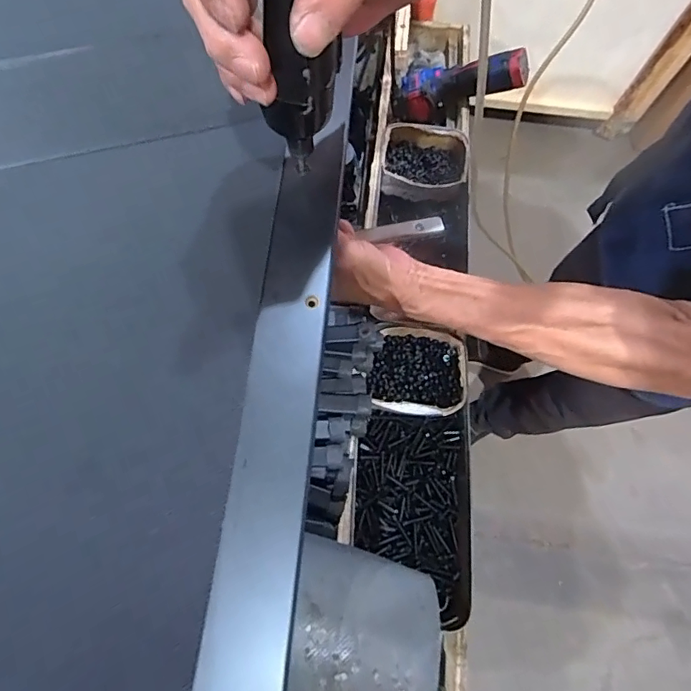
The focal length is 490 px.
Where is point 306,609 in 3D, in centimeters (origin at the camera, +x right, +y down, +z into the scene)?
(-2.5, 16.2, 32.3)

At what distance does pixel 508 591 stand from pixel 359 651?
2.947ft

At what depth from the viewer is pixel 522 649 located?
3.686 ft

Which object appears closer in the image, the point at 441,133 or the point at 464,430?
the point at 464,430

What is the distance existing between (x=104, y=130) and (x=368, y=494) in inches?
17.96

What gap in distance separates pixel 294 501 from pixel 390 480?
0.314 meters

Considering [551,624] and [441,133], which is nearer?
[441,133]

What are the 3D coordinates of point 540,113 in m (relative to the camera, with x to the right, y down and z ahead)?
(0.570, -0.685, 1.436)

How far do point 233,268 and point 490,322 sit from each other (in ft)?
0.735

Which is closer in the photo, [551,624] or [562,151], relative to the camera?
[551,624]

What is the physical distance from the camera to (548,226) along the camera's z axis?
1447 millimetres

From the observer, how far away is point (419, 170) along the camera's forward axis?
72.6 cm

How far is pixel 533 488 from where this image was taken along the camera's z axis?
3.929ft

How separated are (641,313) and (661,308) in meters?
0.018

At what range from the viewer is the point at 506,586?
1.091 metres

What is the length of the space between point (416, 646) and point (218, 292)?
24.8 centimetres

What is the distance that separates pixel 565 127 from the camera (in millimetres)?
1450

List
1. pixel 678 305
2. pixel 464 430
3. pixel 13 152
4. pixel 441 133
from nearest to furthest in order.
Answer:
1. pixel 13 152
2. pixel 678 305
3. pixel 464 430
4. pixel 441 133

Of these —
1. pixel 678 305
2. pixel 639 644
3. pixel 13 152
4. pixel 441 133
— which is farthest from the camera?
pixel 639 644

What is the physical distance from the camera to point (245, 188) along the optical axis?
0.352 m

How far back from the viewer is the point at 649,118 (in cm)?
139.4

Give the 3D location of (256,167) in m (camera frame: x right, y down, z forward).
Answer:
(-0.067, -0.135, 0.358)

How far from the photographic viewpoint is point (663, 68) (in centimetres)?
124.7
